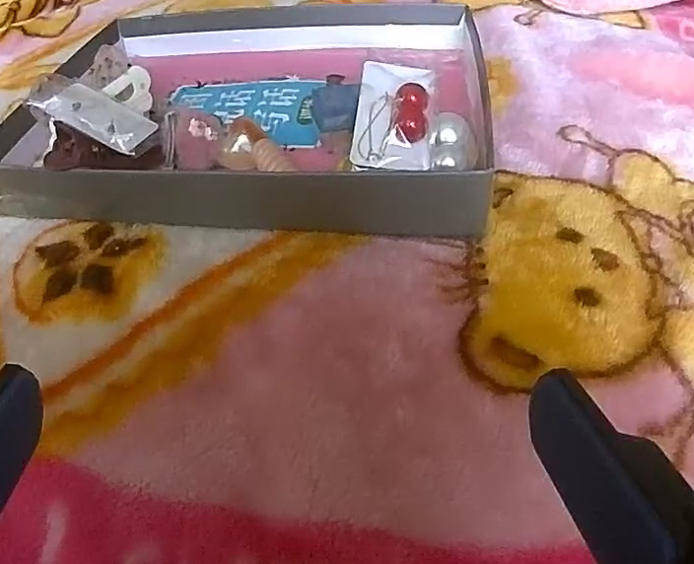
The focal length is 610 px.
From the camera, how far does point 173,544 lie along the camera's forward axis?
19.3 cm

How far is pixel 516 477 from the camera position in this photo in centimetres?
20.0

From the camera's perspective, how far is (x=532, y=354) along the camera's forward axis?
0.785 ft

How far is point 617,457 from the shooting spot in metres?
0.08

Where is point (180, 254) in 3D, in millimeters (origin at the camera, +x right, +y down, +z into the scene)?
(-84, -13, 297)

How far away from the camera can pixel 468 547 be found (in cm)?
18.5

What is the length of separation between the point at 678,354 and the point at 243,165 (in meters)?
0.24

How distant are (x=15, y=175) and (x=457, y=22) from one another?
33.9 centimetres

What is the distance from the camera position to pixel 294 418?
0.740 ft

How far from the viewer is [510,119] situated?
0.36 metres

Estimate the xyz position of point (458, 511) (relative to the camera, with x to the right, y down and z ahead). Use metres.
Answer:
(0.039, 0.079, 0.194)

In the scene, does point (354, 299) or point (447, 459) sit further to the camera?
point (354, 299)

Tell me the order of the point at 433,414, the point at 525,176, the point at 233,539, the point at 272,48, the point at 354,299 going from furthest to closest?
the point at 272,48 > the point at 525,176 > the point at 354,299 > the point at 433,414 > the point at 233,539

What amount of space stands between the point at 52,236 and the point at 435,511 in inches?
10.06

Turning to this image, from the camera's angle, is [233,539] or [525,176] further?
[525,176]

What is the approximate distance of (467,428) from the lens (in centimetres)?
21.8

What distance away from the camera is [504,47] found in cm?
42.6

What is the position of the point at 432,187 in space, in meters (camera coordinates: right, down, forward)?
(0.040, -0.044, 0.280)

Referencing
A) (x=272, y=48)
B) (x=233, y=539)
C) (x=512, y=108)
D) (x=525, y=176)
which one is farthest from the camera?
(x=272, y=48)

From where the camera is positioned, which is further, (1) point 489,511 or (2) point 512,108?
(2) point 512,108

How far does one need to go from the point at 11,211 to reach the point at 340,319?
22.4 cm

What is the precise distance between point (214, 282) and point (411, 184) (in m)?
0.10

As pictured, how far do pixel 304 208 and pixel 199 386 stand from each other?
0.11 meters
